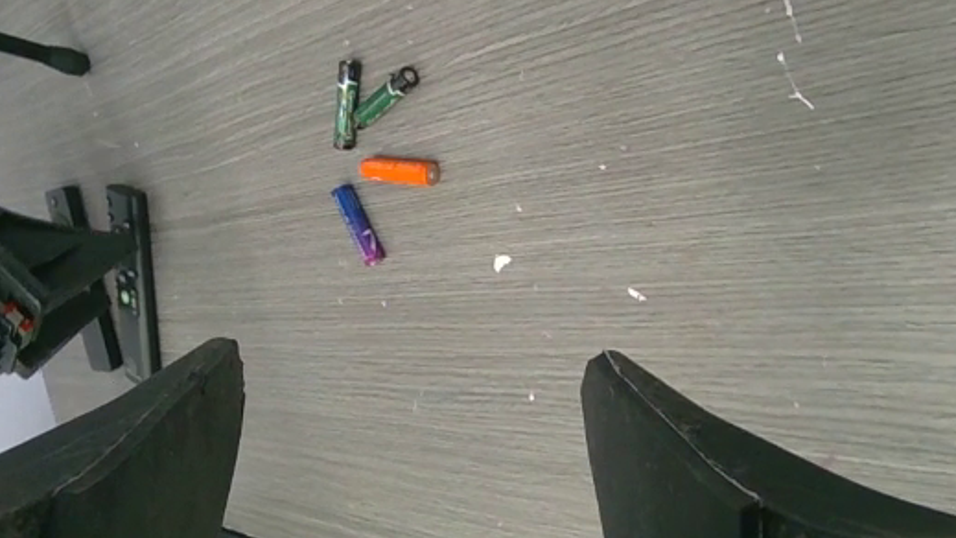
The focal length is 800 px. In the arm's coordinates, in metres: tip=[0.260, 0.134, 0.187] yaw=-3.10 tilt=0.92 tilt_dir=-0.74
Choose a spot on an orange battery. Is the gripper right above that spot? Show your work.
Orange battery: pixel (404, 172)
Spot straight below the gripper: (767, 213)
Gap right in the image ≈ -0.162 m
Gap up in the image ≈ -0.004 m
Image right, in the arm's axes = (cos(yaw), sin(yaw)) = (cos(-3.10), sin(-3.10)) = (-0.999, -0.042)
Image up, in the arm's axes = (-sin(yaw), cos(yaw)) = (0.042, -0.999)
Move = gap right × image right + gap up × image up = -0.162 × (-0.999, -0.042) + (-0.004) × (0.042, -0.999) = (0.162, 0.011) m
Target = tip + move = (0.260, 0.134) + (0.162, 0.011) = (0.422, 0.145) m
Distance to move = √(0.162² + 0.011²) = 0.162 m
Lined up (within 0.02 m)? 0.162 ≥ 0.02, so no
